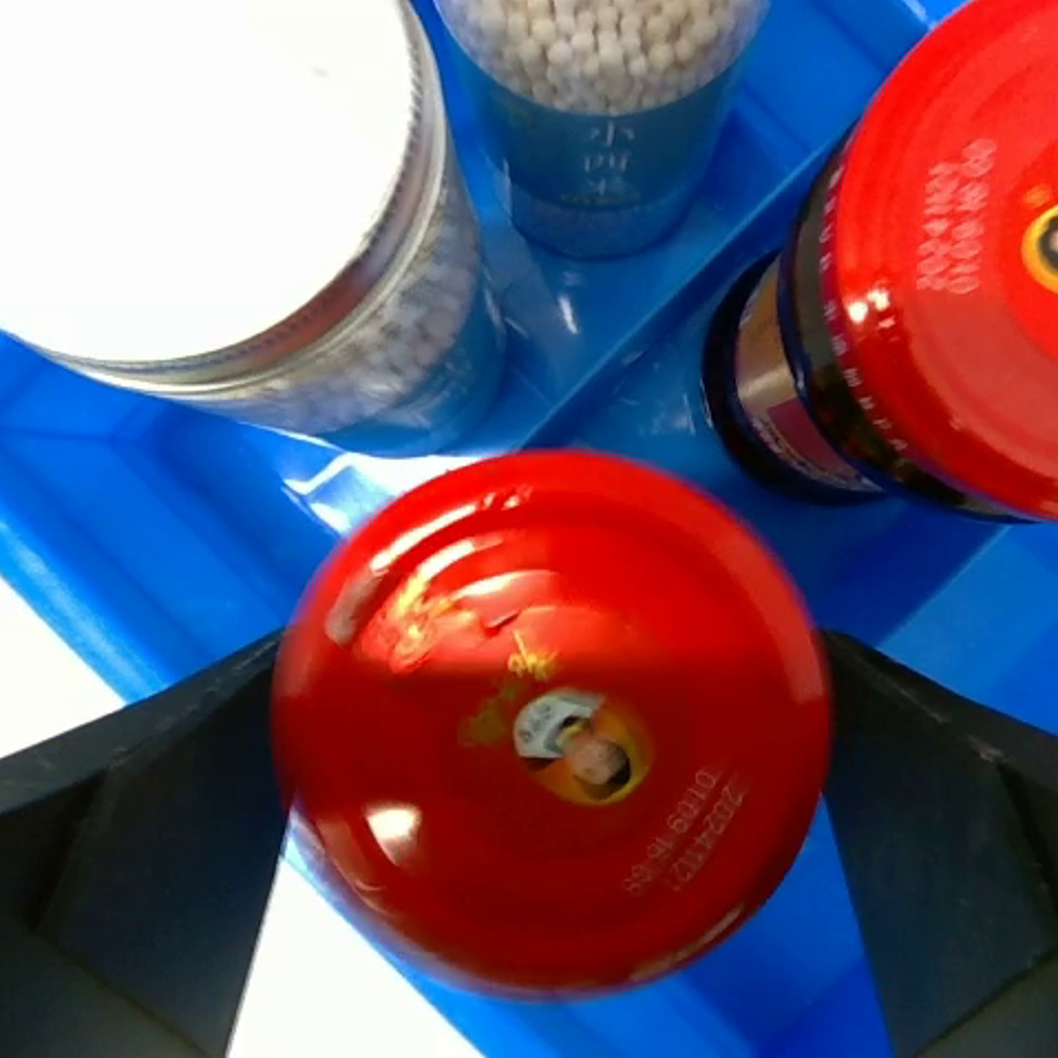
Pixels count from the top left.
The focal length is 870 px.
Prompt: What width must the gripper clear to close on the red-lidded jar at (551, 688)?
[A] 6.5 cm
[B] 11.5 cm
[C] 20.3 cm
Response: A

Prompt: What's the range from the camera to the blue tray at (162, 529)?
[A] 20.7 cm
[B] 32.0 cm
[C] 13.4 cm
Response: A

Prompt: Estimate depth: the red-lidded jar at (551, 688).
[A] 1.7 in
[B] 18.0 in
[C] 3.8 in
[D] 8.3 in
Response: C

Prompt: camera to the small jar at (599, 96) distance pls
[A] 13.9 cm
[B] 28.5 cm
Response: A

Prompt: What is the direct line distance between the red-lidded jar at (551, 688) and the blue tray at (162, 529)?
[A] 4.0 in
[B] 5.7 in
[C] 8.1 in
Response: B

